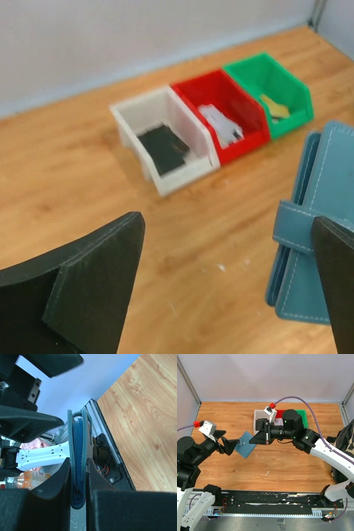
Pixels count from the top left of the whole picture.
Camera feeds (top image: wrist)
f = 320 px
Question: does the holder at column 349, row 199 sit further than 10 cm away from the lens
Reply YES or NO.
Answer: YES.

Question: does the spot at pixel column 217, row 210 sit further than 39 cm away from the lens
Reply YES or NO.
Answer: YES.

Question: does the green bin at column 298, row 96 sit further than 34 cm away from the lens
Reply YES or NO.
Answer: YES.

